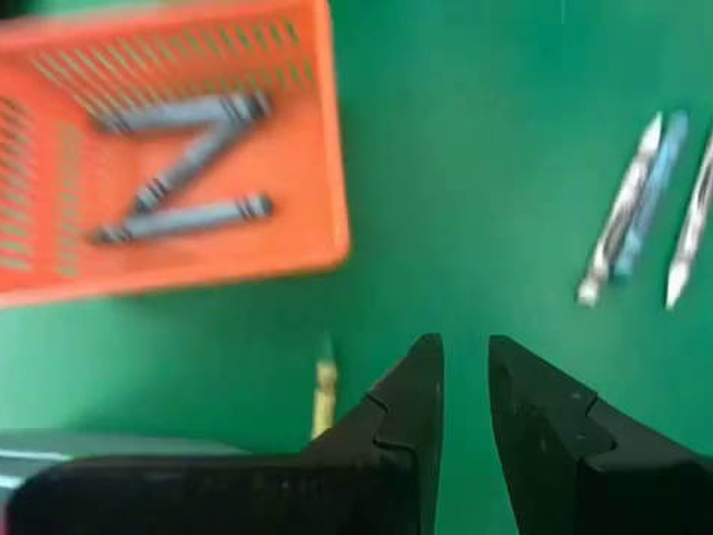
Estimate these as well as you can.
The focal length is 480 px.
what's the in-plane offset to the orange tray seen at (x=48, y=176) from the tool tip's line
(in cm) Positive means left and up. 18.2, 2.2
Where along the depth axis is the orange tray seen at (x=48, y=176), counting from the camera, in cm? 21.8
